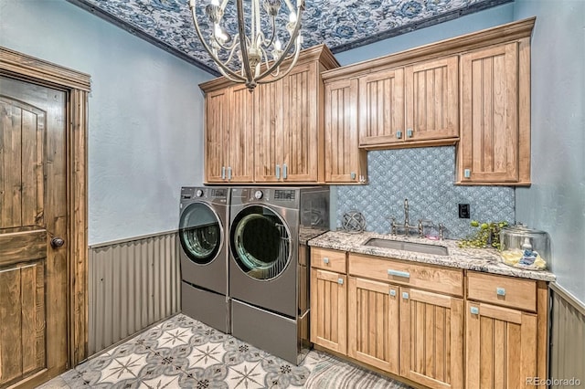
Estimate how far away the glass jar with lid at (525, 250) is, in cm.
144.9
